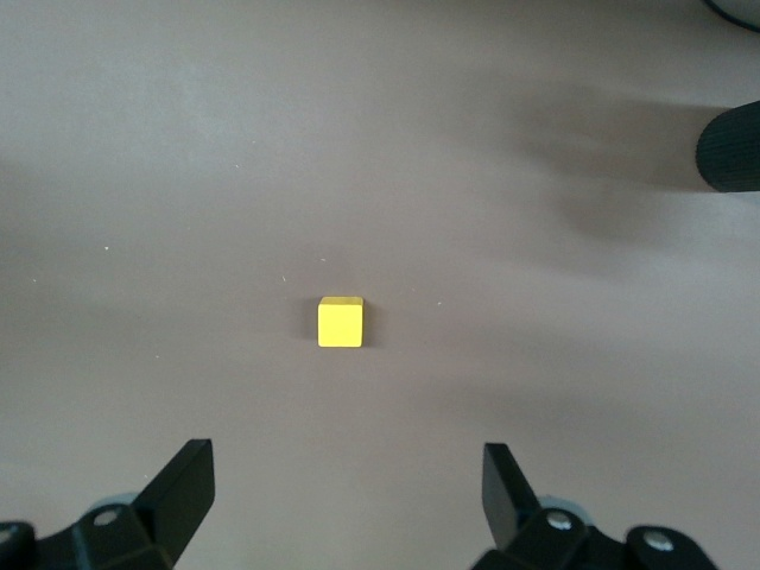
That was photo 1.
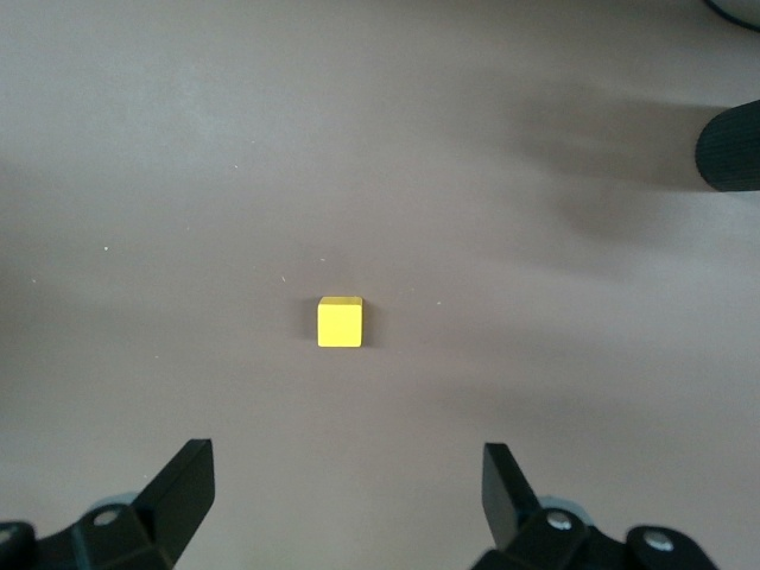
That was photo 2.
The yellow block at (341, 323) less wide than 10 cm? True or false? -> True.
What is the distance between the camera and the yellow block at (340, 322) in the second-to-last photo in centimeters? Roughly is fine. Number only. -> 52
